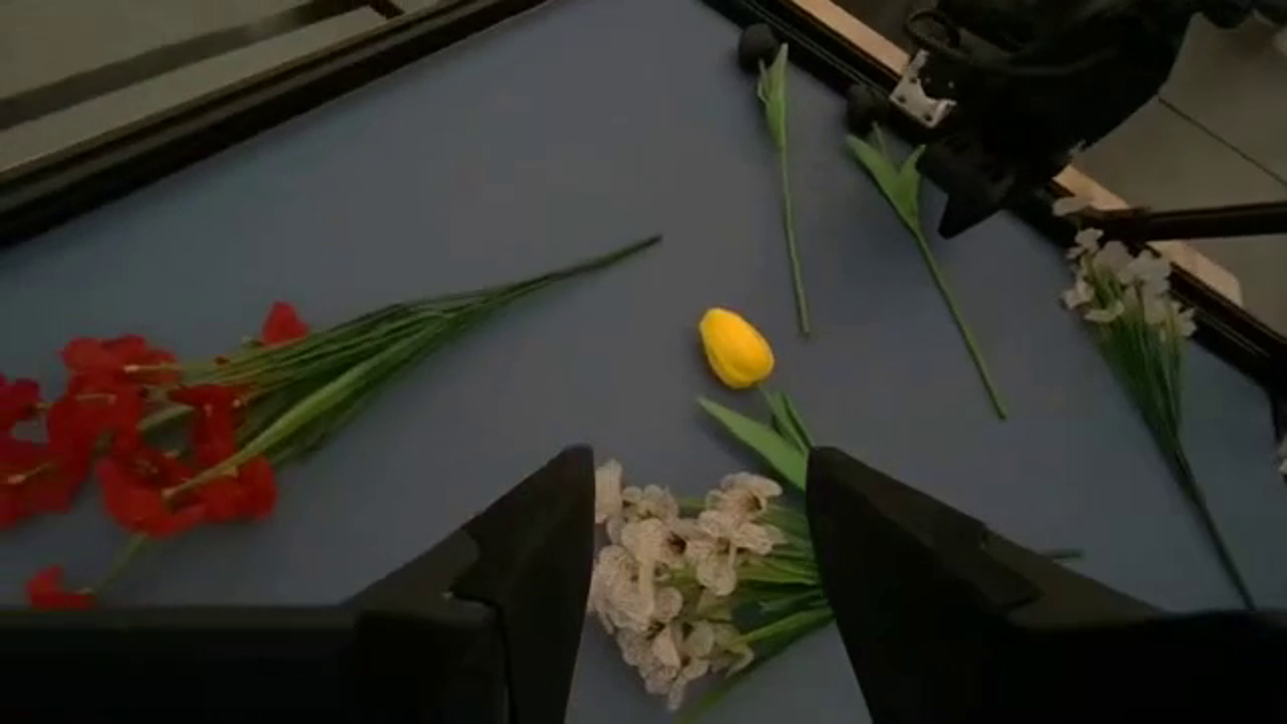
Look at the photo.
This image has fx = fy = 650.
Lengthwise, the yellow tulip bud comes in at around 1.9 in.
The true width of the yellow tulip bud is 1.3 in.
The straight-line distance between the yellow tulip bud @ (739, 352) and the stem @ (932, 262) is 10.0 in.
